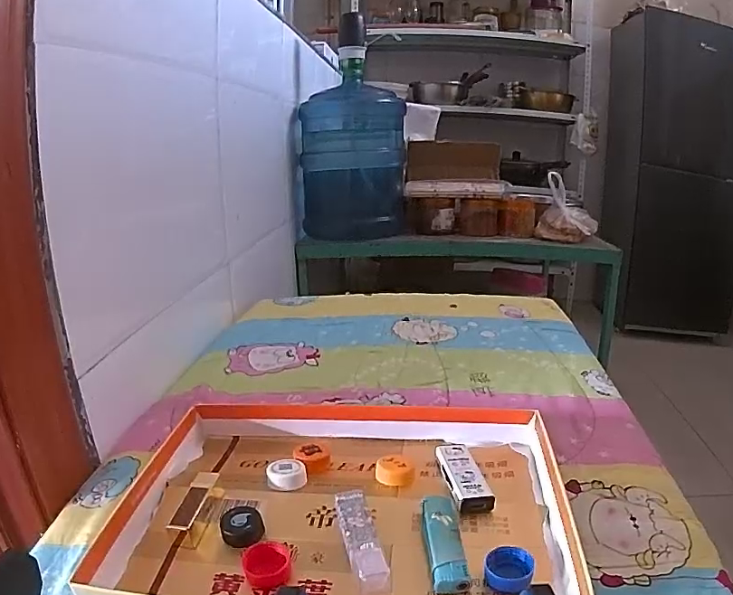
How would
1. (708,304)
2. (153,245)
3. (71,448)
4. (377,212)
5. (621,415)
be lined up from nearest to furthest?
(71,448)
(621,415)
(153,245)
(377,212)
(708,304)

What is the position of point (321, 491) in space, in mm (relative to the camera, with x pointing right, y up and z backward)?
(-34, -141, -390)

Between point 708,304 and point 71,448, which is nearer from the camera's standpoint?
point 71,448

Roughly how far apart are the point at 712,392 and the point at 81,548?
2008 millimetres

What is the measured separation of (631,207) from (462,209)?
1137 millimetres

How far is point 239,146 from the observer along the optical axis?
36.67 inches

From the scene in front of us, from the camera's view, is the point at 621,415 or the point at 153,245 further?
the point at 153,245

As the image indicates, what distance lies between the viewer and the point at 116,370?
51.7cm

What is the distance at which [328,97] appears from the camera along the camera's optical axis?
1341 millimetres

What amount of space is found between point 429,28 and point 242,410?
2234mm

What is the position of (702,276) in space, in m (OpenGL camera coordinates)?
(1.475, 0.182, -2.174)

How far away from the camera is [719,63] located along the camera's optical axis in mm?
1869

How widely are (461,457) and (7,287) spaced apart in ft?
1.250

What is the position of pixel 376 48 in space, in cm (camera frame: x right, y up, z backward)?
(2.2, 121.9, -249.4)

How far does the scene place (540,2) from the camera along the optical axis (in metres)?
2.364

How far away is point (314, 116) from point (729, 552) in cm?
141.5

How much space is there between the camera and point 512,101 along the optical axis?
234.0 cm

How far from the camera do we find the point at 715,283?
2.176m

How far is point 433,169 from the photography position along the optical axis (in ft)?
4.803

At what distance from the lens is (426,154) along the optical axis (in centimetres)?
145.7

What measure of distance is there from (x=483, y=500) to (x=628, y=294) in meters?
2.158

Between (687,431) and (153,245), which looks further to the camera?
(687,431)

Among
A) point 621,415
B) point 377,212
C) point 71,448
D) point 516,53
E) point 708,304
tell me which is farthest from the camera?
point 516,53
